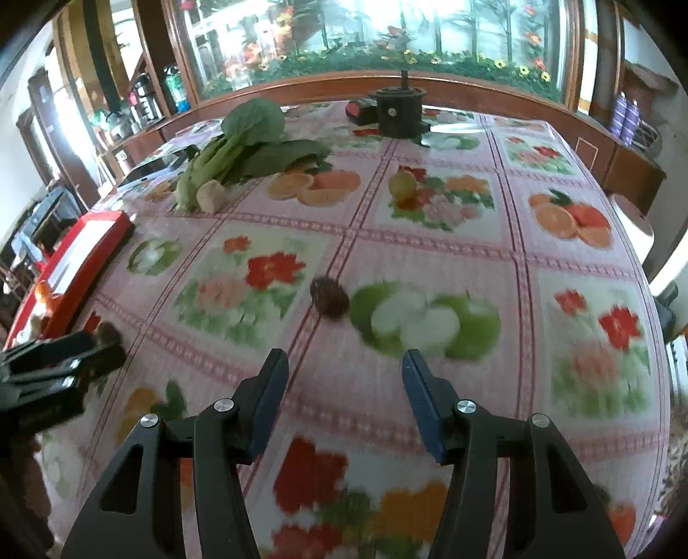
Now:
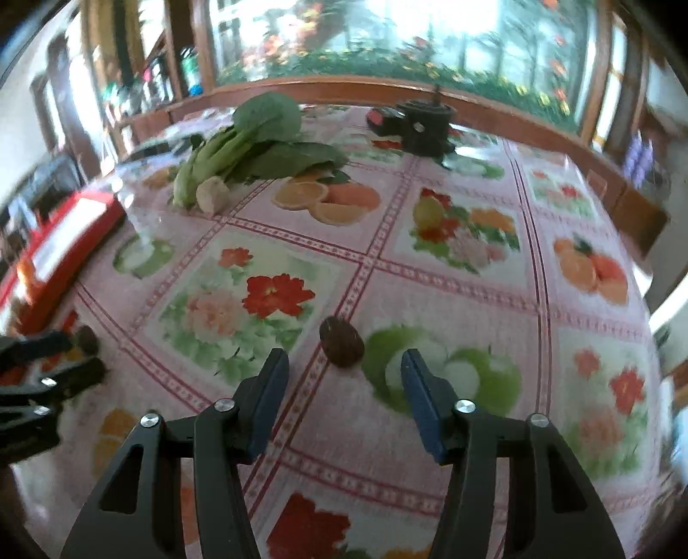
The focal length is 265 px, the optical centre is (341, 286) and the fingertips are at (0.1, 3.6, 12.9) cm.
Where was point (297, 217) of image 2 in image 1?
[288, 204]
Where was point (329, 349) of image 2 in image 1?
[319, 305]
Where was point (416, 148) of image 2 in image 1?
[394, 132]
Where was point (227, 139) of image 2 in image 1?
[219, 146]
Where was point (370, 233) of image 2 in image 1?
[352, 209]
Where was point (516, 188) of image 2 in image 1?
[490, 155]
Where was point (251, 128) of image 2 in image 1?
[240, 133]
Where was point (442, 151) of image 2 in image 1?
[418, 131]
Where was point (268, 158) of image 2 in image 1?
[257, 158]
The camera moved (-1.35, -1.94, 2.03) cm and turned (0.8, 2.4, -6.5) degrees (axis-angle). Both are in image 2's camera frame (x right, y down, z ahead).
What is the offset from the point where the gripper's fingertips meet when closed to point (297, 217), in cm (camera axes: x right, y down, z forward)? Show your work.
Same point in image 1: (288, 204)
Lens distortion: too large to triangulate
Depth by eye ~ 19.3 cm
Right of the camera ~ -3.3 cm
Down from the camera ~ -5.2 cm
Offset = (right, down, depth) - fingertips = (-3.3, -5.2, 19.3) - (0.1, 3.6, 12.9) = (-3.4, -8.8, 6.4) cm
Between the fingers? no
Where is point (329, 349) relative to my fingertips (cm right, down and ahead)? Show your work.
Same point in image 1: (319, 305)
Lens distortion: small
Corrected for the turn = (319, 305) rotated by (-0.8, -2.4, 6.5) degrees = (306, 306)
Parallax in y = 306 - 349 = -43 px
Pixels from centre = 306 - 286 = 20 px
Depth = (focal length * move down - pixels from centre * move ahead) / parallax = (265 * (-1.94) - 20 * 2.03) / (-43) = (-514.1 - 40.6) / (-43) = -554.7 / (-43) = 12.9 cm
Right of the camera = (x - centre x) * depth / focal length = (329 - 341) * 12.9 / 265 = -0.6 cm
Down from the camera = (y - centre y) * depth / focal length = (349 - 286) * 12.9 / 265 = 3.1 cm
Offset = (right, down, depth) - fingertips = (-0.6, 3.1, 12.9) - (0.1, 3.6, 12.9) = (-0.7, -0.5, 0.0) cm
Between the fingers? yes
